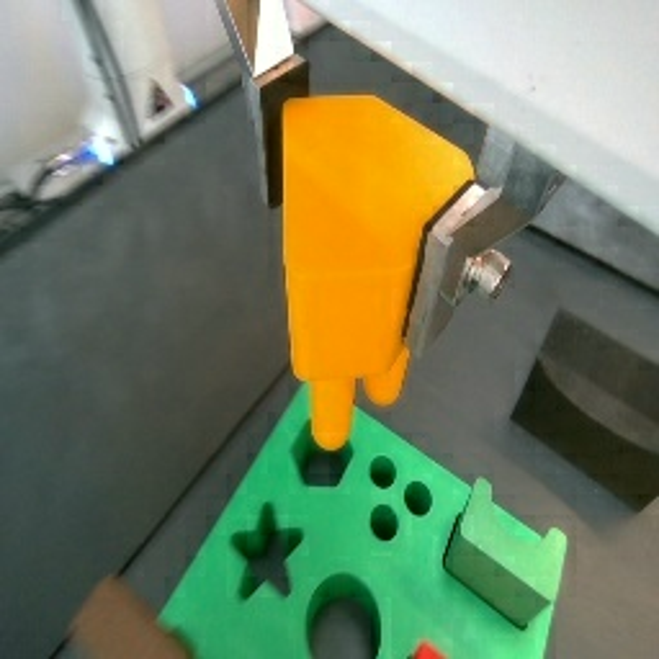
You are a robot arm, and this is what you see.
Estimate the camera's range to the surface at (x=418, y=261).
Around 126 millimetres.
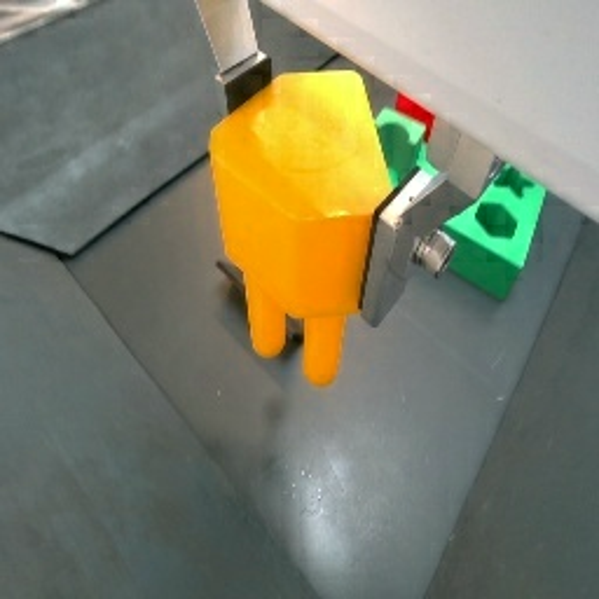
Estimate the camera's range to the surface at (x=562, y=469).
Around 306 millimetres.
